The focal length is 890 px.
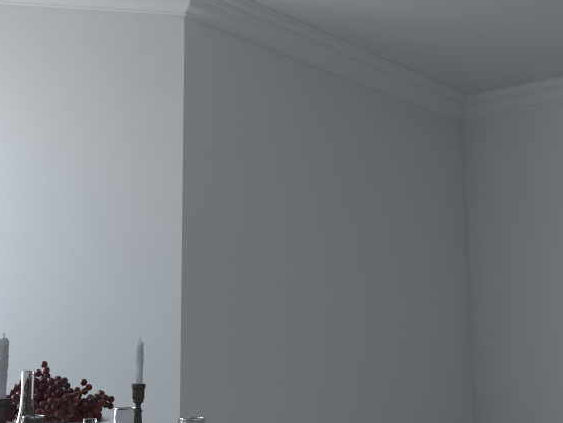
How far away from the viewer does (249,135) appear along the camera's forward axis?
5.54 m

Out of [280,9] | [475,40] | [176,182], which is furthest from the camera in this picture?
[475,40]

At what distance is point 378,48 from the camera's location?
21.1 feet

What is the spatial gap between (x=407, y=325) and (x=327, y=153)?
1506 mm

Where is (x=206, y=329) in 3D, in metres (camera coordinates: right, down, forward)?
(-0.43, 0.67, 5.07)

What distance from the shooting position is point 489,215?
756cm

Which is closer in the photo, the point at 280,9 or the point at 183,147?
the point at 183,147

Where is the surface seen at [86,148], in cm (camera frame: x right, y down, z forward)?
(-109, -35, 492)

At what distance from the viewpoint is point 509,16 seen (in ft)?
19.2

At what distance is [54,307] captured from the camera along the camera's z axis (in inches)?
187

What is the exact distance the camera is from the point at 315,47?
607cm

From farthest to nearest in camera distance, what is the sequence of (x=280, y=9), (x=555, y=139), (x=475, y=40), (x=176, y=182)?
(x=555, y=139) > (x=475, y=40) > (x=280, y=9) > (x=176, y=182)

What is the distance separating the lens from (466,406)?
24.2ft

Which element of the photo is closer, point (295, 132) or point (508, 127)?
point (295, 132)

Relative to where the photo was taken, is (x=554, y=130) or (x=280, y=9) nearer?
(x=280, y=9)

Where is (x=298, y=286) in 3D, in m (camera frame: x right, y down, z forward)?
(0.10, 0.48, 5.78)

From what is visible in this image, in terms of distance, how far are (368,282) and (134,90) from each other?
7.66 ft

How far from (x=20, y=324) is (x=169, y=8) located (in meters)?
1.98

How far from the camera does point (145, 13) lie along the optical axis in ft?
16.8

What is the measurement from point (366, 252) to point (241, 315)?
144 cm

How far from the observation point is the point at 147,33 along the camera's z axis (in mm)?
5107

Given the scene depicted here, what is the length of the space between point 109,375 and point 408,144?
10.8 ft

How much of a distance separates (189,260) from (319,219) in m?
1.30
